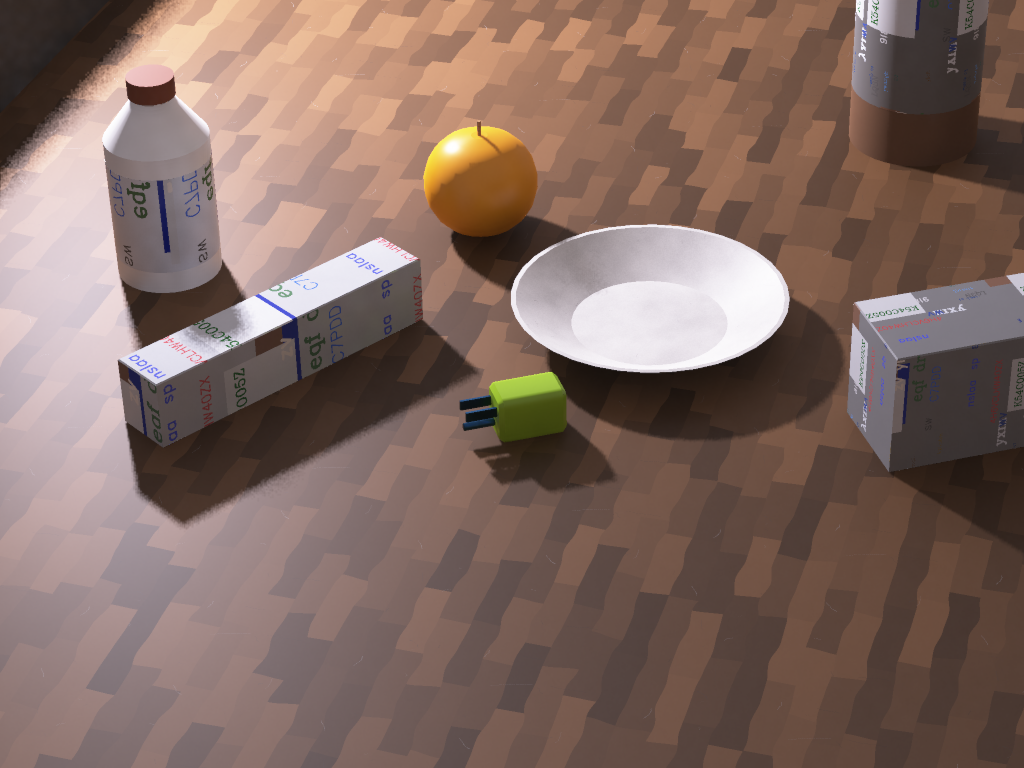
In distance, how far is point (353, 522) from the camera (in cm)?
145.9

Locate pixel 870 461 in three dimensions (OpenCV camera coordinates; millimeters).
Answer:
(205, 44, 1497)

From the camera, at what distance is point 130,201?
1.631 m

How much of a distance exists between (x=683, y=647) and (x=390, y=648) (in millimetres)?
153

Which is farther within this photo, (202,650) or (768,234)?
(768,234)

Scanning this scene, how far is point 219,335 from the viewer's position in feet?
5.049

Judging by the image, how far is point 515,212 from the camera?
168.6 centimetres

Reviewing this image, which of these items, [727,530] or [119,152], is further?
[119,152]

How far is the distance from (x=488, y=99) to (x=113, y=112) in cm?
26.8

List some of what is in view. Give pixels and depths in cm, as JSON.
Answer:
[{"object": "charger", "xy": [520, 408], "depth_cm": 150.5}, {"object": "plate", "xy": [650, 298], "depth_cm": 163.9}]

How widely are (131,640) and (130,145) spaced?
37.0cm

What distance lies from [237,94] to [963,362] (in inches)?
25.70

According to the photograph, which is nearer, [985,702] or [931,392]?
[985,702]

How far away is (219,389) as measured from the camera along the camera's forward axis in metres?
1.533

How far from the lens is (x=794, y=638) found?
1.367 metres

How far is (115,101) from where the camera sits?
188.3 centimetres

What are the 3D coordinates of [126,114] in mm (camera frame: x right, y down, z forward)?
(-239, -167, 1619)

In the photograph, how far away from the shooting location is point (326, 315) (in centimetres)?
157.0
